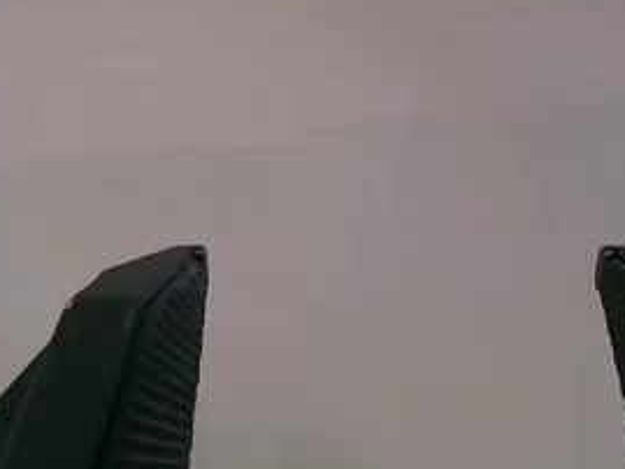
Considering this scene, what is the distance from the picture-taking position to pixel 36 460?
0.209 ft

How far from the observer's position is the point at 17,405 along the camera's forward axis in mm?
69

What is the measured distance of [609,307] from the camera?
0.334 ft

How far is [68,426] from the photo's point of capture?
0.066 metres

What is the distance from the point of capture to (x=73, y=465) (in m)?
0.063

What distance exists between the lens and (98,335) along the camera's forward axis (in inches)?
2.89

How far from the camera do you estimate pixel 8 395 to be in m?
0.070
